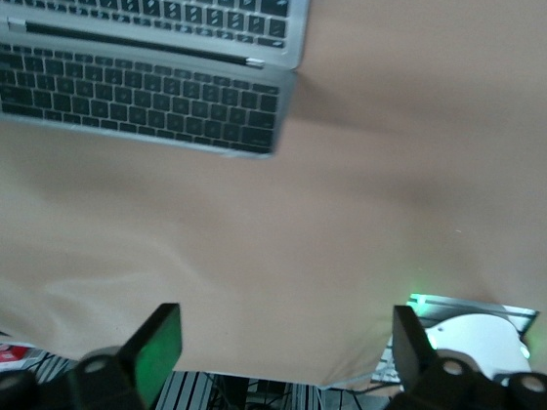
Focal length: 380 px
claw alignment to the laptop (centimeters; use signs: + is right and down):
(-12.5, -16.2)
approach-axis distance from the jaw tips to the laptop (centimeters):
21.1
